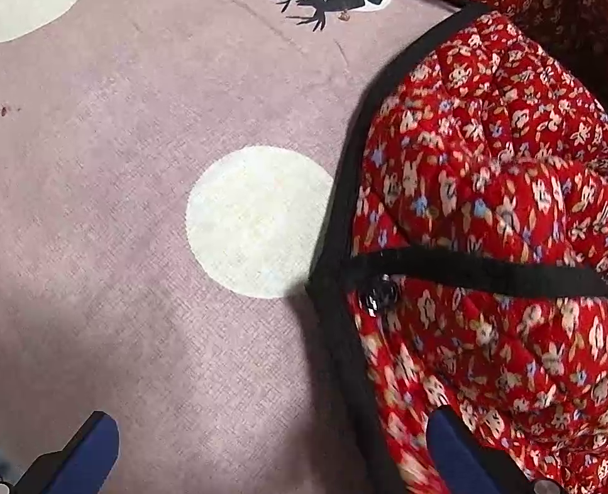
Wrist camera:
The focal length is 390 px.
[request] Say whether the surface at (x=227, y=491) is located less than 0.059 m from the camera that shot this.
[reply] no
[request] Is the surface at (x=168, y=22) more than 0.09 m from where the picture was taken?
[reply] yes
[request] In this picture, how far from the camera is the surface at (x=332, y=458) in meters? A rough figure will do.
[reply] 0.15
